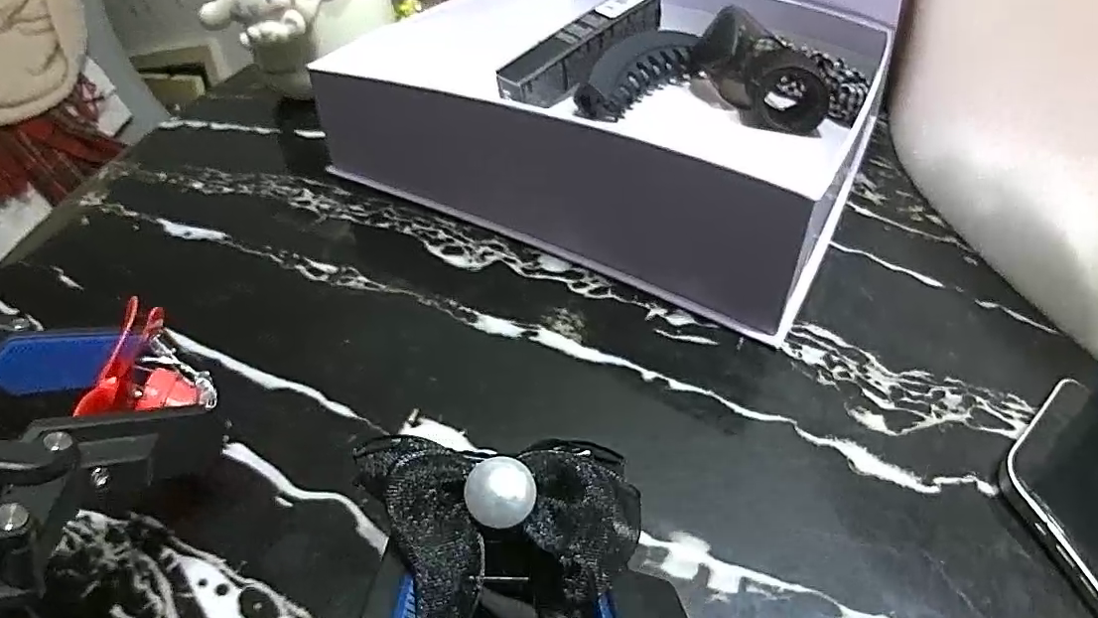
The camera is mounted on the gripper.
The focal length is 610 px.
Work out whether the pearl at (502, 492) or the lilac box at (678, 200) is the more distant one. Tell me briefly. The lilac box, it's more distant.
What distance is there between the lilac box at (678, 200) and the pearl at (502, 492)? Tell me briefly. It's about 12.4 centimetres.
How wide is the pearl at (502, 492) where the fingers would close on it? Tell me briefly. Best guess: 1.1 centimetres.
